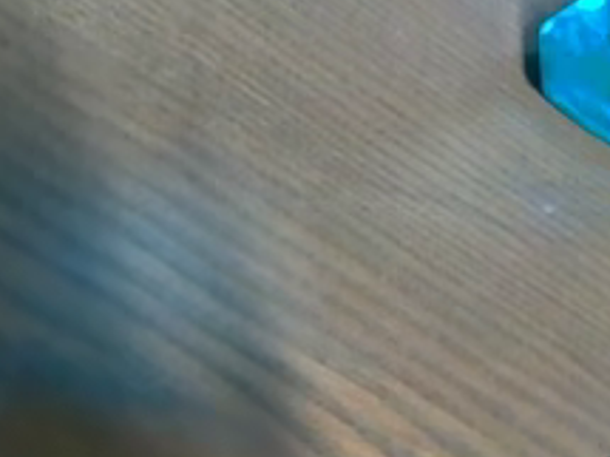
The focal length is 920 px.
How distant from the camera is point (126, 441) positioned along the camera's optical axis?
177 mm

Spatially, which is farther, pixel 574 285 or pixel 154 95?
pixel 574 285

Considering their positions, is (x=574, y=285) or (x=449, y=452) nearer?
(x=449, y=452)

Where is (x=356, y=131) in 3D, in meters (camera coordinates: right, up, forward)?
(0.012, 0.025, 0.239)

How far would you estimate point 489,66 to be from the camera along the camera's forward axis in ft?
0.913

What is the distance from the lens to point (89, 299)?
0.181m

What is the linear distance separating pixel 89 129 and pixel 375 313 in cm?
8.0

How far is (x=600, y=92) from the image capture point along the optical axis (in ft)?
0.918

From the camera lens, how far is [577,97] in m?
0.283

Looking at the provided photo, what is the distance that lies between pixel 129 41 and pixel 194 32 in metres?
0.019

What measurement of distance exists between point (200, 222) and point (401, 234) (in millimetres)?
57

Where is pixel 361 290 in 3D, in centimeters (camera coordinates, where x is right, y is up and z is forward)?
(1.2, -1.4, 22.3)

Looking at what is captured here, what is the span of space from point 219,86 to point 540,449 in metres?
0.116

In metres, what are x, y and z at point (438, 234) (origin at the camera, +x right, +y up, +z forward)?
(0.032, -0.001, 0.243)

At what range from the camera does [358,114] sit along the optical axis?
0.242 m

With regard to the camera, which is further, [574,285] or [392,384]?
[574,285]

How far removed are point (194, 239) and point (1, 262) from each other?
4.4cm

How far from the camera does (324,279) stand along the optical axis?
0.218 metres

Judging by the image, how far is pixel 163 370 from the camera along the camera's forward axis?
18.6 centimetres

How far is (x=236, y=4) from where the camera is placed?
0.231 meters

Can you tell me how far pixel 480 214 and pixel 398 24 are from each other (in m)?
0.057
